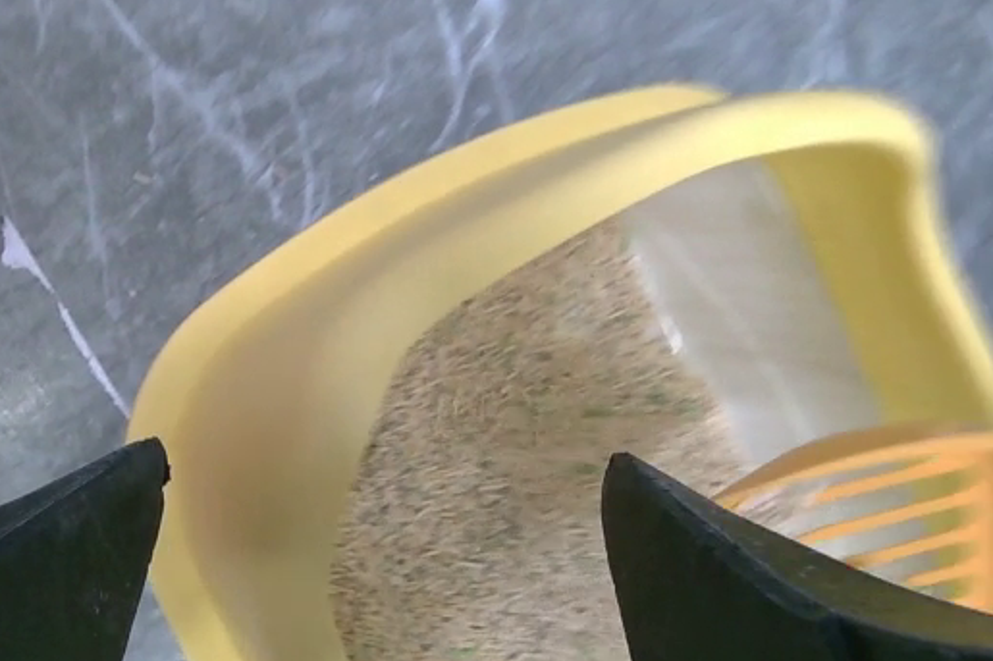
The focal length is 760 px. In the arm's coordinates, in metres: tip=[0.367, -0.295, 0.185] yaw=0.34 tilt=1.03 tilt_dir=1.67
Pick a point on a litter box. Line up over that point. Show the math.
Litter box: at (781, 211)
Where the gripper would land: (360, 462)
Gap right in the picture ≈ 0.186 m
Gap up in the picture ≈ 0.097 m
Picture right, in the arm's axes = (cos(yaw), sin(yaw)) = (cos(0.34), sin(0.34)) = (0.943, 0.333)
Picture up, in the arm's axes = (-sin(yaw), cos(yaw)) = (-0.333, 0.943)
Move = gap right · picture right + gap up · picture up = 0.186 · (0.943, 0.333) + 0.097 · (-0.333, 0.943) = (0.143, 0.153) m
Goal = tip + move = (0.367, -0.295) + (0.143, 0.153) = (0.510, -0.142) m
Length of the move = √(0.143² + 0.153²) = 0.209 m
Lined up before moving (within 0.02 m)? 0.209 ≥ 0.02, so no
